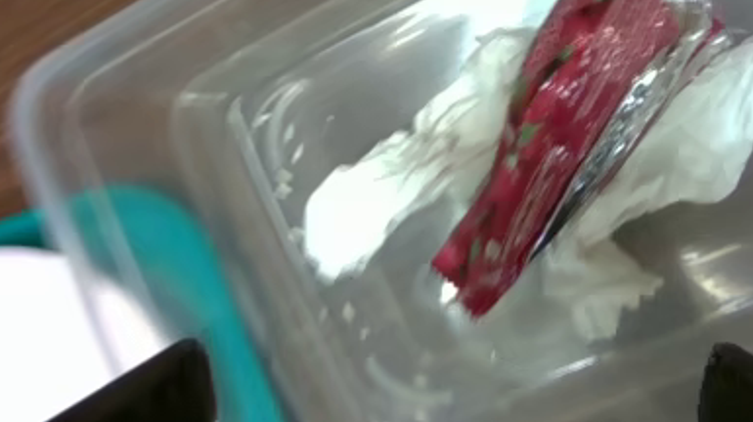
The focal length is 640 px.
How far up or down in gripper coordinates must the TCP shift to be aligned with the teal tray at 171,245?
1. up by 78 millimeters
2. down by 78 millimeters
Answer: 2.
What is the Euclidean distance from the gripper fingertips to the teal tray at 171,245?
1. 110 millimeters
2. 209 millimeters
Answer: 2.
